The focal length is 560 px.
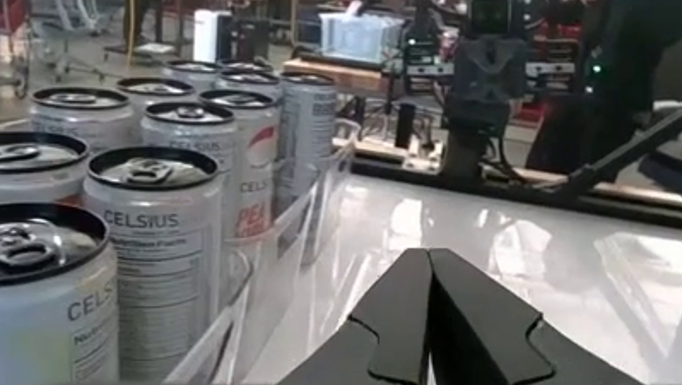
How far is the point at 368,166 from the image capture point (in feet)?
2.520

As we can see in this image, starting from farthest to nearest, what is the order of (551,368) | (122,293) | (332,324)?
(332,324) → (122,293) → (551,368)

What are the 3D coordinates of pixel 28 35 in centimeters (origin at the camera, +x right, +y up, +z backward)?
(-226.8, 114.8, -415.8)

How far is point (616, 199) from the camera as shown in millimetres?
744

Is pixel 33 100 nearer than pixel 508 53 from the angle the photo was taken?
Yes

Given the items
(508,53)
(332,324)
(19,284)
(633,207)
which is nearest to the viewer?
(19,284)

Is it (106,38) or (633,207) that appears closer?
(633,207)

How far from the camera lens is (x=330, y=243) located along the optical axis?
0.552 metres

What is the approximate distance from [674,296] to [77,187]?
0.517 metres

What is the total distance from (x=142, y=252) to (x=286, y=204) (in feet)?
0.807

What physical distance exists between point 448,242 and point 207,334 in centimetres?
39.5

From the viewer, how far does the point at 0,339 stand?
0.492ft

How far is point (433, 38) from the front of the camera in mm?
586

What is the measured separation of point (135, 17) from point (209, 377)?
178.36 inches

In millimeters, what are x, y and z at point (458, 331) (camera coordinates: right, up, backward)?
(17, -20, -79)

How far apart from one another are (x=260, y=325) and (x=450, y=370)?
31.4cm

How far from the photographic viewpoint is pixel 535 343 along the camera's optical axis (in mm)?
66

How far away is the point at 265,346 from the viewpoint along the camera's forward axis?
39.3cm

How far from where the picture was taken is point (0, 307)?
149 mm

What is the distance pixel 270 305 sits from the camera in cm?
40.3

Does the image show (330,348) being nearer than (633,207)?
Yes

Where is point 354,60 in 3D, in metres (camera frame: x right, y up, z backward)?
(0.054, 0.492, -2.060)

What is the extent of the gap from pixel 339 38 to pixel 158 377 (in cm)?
194.1
